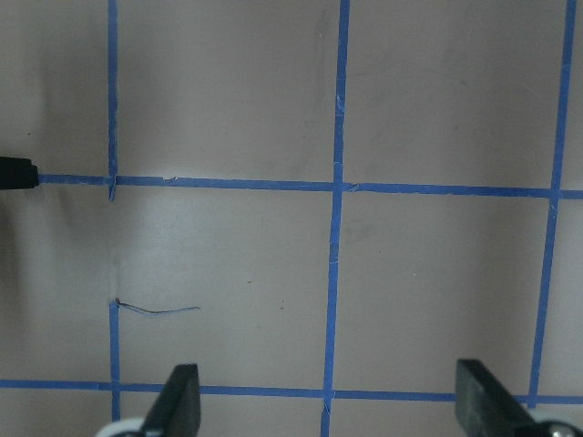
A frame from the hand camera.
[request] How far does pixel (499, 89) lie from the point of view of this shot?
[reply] 44.9 cm
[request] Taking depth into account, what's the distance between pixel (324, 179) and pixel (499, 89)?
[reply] 20.8 cm
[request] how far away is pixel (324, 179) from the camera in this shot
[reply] 46.2 cm
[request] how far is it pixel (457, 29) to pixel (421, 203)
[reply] 18.5 cm
